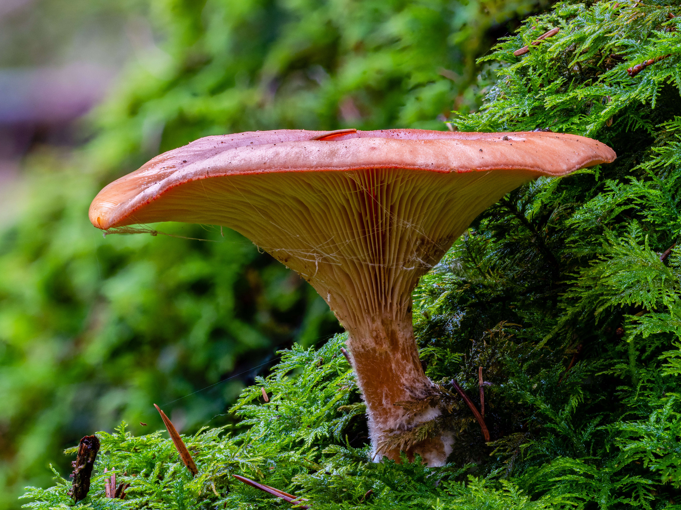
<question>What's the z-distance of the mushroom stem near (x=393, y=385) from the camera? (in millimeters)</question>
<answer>Roughly 93 millimeters from the viewpoint.</answer>
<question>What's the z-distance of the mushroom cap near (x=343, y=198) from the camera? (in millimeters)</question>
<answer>Roughly 81 millimeters from the viewpoint.</answer>
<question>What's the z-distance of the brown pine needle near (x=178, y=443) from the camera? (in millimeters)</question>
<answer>Roughly 98 millimeters from the viewpoint.</answer>
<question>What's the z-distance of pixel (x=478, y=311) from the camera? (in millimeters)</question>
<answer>Roughly 113 millimeters from the viewpoint.</answer>
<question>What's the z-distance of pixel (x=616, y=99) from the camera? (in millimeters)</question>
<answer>Roughly 99 millimeters from the viewpoint.</answer>
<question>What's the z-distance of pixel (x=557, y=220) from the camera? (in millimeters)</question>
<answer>Roughly 109 millimeters from the viewpoint.</answer>
